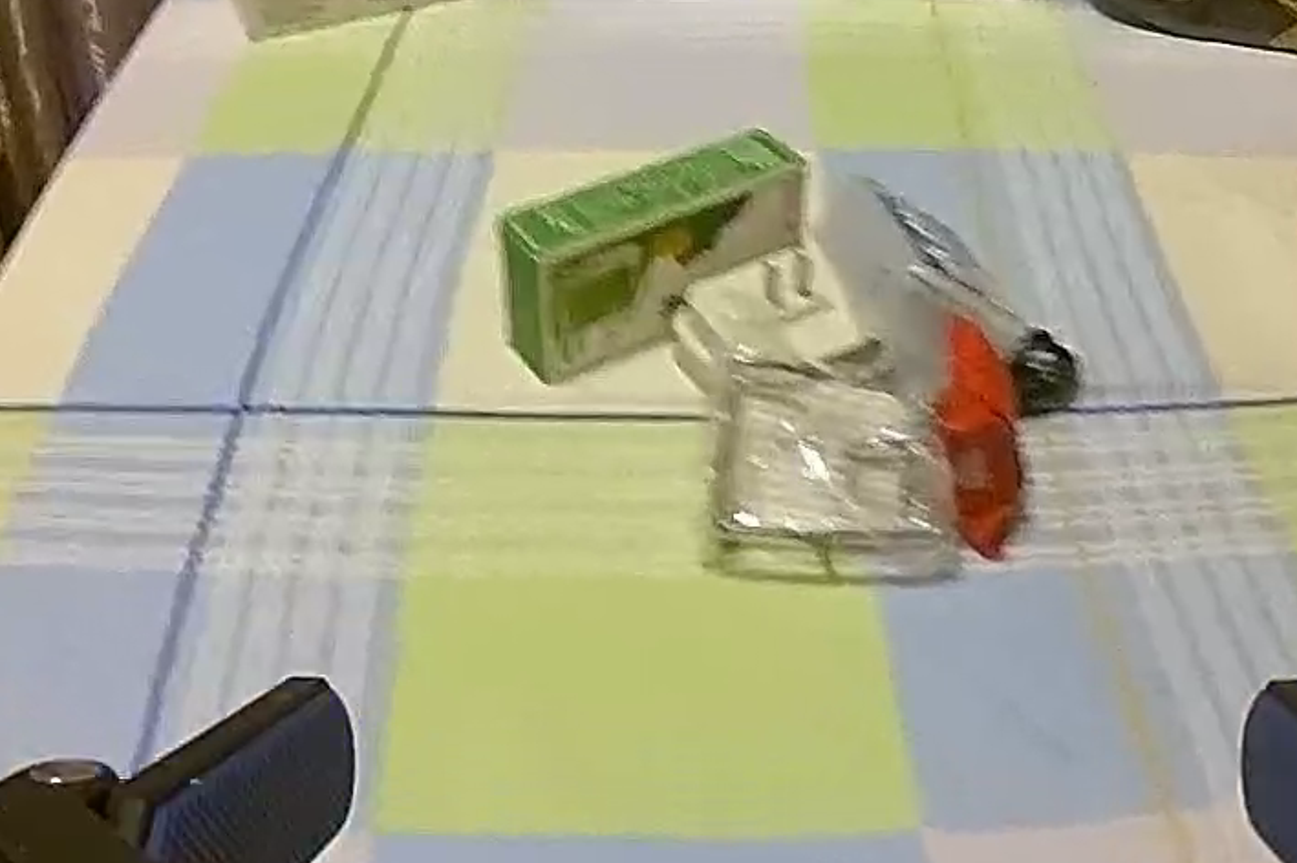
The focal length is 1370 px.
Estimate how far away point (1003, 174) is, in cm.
61.0
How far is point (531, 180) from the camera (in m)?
0.585
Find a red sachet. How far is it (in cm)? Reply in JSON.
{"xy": [979, 443], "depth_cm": 41.4}
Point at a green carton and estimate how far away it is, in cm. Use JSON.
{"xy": [646, 269], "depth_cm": 48.1}
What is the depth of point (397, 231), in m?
0.549
